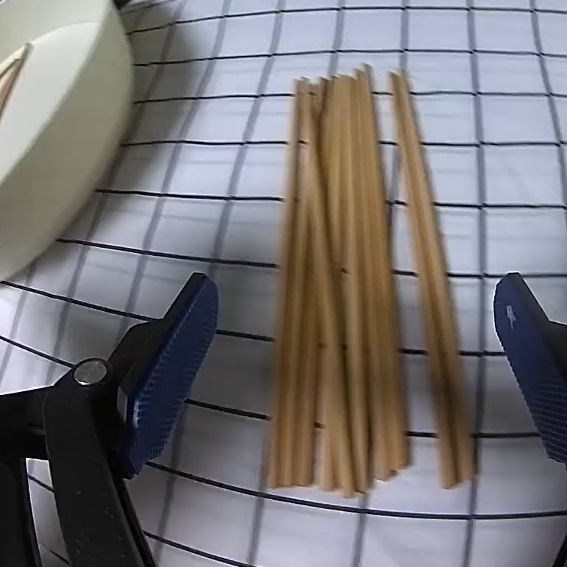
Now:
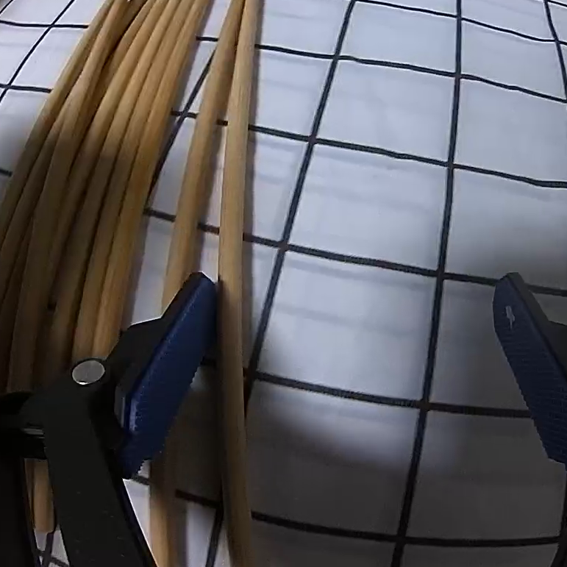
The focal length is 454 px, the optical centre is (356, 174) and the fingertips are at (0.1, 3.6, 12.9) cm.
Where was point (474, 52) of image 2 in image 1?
[566, 122]
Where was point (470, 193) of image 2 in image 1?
out of view
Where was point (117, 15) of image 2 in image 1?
[311, 131]
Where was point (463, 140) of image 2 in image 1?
out of view
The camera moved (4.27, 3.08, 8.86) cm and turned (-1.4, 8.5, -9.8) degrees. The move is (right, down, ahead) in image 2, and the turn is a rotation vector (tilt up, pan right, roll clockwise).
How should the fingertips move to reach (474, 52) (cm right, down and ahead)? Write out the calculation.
Match in image 1: (566, 122)
Lens distortion: noticeable, but triangulation still works here
Without the rotation = (566, 122) rotated by (1.4, -8.5, 9.8) degrees = (496, 143)
Disparity in y = 143 − 52 = 91 px
Pixels from centre = 143 − 174 = -31 px
Depth = (focal length × move down − pixels from centre × move ahead) ÷ disparity = (454 × 3.08 − (-31) × 8.86) ÷ 91 = (1398.32 − (-274.66)) ÷ 91 = 1672.98 ÷ 91 = 18.4 cm
Right of the camera ≈ 5.1 cm
Down from the camera ≈ -5.2 cm
From the fingertips = (right, down, depth) − fingertips = (5.1, -5.2, 18.4) − (0.1, 3.6, 12.9) = (5.0, -8.8, 5.5) cm
Is that point where the fingertips would close? no
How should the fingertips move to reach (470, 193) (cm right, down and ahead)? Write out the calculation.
Match in image 1: out of view, so can't triangulate
Depth by eye ≈ 14.4 cm
Right of the camera = (x − centre x) × depth ÷ focal length = (470 − 356) × 14.4 ÷ 454 = 3.6 cm
Down from the camera = (y − centre y) × depth ÷ focal length = (193 − 174) × 14.4 ÷ 454 = 0.6 cm
From the fingertips = (right, down, depth) − fingertips = (3.6, 0.6, 14.4) − (0.1, 3.6, 12.9) = (3.5, -3.0, 1.5) cm
Is that point where the fingertips would close? no
